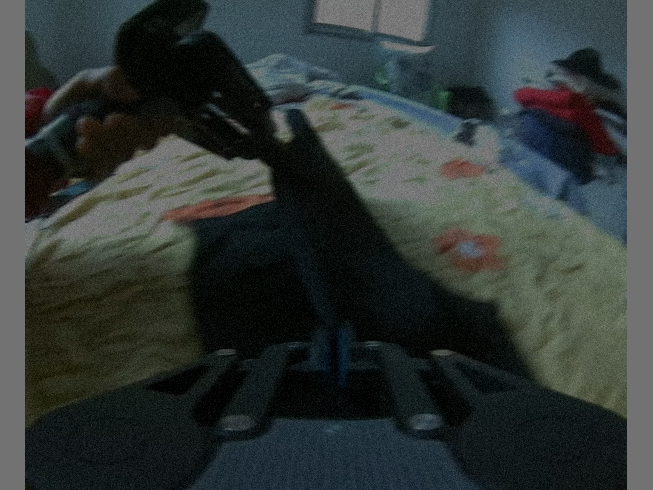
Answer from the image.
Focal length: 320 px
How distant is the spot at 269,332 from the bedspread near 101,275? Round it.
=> 0.18 metres
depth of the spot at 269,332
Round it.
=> 0.24 metres
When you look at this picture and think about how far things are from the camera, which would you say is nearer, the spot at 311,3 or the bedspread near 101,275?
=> the bedspread near 101,275
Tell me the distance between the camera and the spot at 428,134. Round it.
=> 0.88 metres
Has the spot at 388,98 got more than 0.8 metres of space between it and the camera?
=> yes
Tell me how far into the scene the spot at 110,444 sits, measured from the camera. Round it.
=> 0.04 metres
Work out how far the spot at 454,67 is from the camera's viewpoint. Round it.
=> 2.41 metres
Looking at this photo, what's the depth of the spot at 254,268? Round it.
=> 0.30 metres
